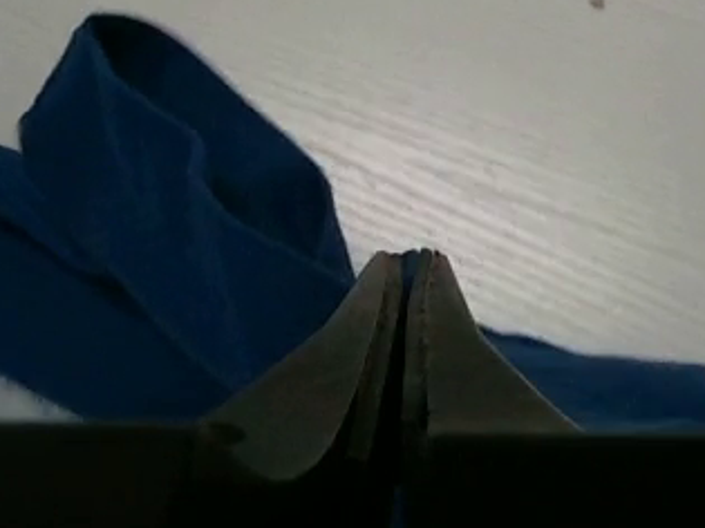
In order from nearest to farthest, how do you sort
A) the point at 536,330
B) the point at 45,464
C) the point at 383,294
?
the point at 45,464
the point at 383,294
the point at 536,330

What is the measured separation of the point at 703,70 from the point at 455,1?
9.8cm

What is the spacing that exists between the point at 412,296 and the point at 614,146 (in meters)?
0.218

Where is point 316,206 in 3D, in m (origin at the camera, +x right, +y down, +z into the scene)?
(-0.012, -0.020, 0.312)

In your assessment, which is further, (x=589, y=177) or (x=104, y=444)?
(x=589, y=177)

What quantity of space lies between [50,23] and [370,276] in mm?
259

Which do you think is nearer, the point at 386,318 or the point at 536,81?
the point at 386,318

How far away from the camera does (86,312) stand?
32.4 cm

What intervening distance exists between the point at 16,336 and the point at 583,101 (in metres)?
0.221

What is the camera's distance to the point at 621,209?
31.3cm

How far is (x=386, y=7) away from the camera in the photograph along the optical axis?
329 mm

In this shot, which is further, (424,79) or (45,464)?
(424,79)

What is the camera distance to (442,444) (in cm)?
3.5

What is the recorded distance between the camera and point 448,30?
1.070ft

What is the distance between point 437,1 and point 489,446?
314mm

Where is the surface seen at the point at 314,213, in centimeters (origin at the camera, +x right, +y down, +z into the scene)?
(-1.3, -1.8, 31.0)

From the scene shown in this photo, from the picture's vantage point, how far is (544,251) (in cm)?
31.4

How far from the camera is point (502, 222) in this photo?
12.46 inches

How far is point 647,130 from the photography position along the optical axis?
314mm

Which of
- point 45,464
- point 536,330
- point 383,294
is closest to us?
point 45,464

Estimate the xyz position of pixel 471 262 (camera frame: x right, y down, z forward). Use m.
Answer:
(0.043, -0.001, 0.316)

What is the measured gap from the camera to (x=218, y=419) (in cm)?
8.3

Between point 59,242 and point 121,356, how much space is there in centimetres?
4.7
